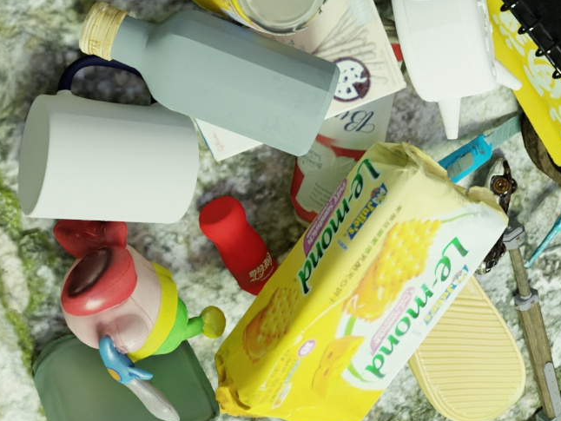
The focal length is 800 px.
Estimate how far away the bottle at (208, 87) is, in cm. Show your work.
Opposite edges: (85, 20), (325, 115)
True size: about 16.8 cm
Size in the image = sqrt((325 - 85)^2 + (115 - 20)^2) = 258 px
Depth = focal length * true size / size in the image = 800 * 16.8 / 258 = 52.1 cm
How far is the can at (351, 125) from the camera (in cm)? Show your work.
Opposite edges: (400, 48), (296, 217)
True size: about 15.6 cm
Size in the image = sqrt((400 - 296)^2 + (217 - 48)^2) = 198 px
Depth = focal length * true size / size in the image = 800 * 15.6 / 198 = 63.0 cm
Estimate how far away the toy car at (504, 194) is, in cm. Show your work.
Opposite edges: (500, 156), (488, 272)
True size: about 11.1 cm
Size in the image = sqrt((500 - 488)^2 + (272 - 156)^2) = 117 px
Depth = focal length * true size / size in the image = 800 * 11.1 / 117 = 75.9 cm
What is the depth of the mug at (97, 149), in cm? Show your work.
Opposite edges: (20, 142), (198, 142)
True size: about 12.0 cm
Size in the image = 198 - 20 = 178 px
Depth = focal length * true size / size in the image = 800 * 12.0 / 178 = 53.9 cm
